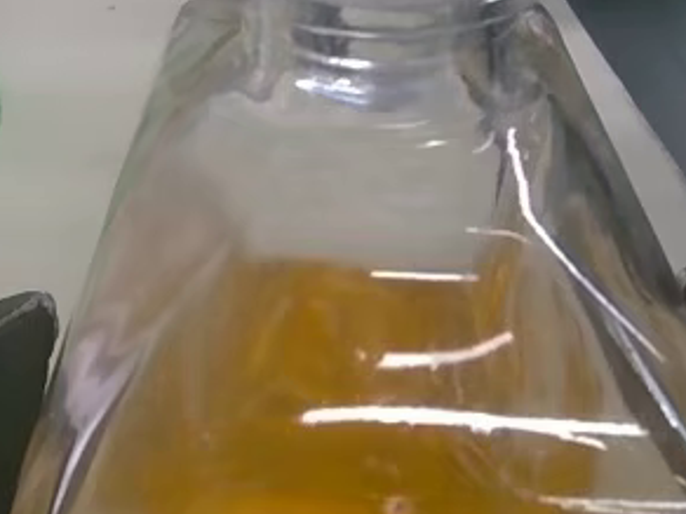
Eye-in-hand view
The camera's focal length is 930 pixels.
The camera sees the point at (x=644, y=160) at a depth of 25 centimeters.
Measured from the camera, the point at (x=243, y=503) is 8 centimeters away.
The image puts the point at (x=3, y=505) at a depth of 8 centimeters.
Checking the point at (x=635, y=146) against the point at (x=668, y=402), the farther from the camera turns out to be the point at (x=635, y=146).
Taking depth into account, the point at (x=635, y=146) and the point at (x=668, y=402) are 18 centimeters apart.
